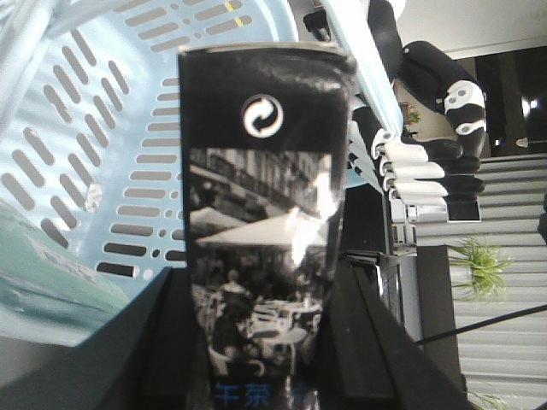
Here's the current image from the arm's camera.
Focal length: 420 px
When the surface at (56, 95) and the surface at (123, 105) are compared by camera distance, the farther is the surface at (123, 105).
The camera is separated from the surface at (254, 352) by 3.4 inches.
Out of the surface at (124, 382) and the surface at (77, 121), closest to the camera is the surface at (124, 382).
From the viewpoint of this photo, the surface at (299, 280) is 3.2 inches away.
